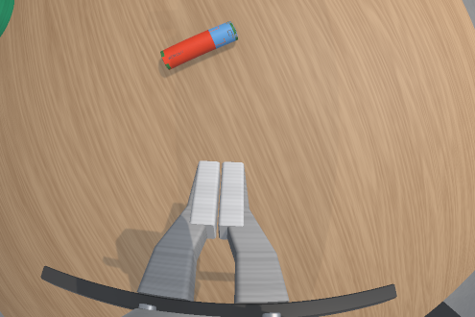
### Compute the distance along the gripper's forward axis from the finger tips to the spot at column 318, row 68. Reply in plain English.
About 4.8 in.

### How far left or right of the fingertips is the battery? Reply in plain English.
Close to 1.0 in left.

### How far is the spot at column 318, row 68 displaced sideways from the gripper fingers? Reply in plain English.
Something like 3.2 in right.

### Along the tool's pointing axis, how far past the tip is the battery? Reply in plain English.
I'd say 4.5 in.

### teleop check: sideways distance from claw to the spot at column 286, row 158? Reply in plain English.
Estimate: 2.0 in right.

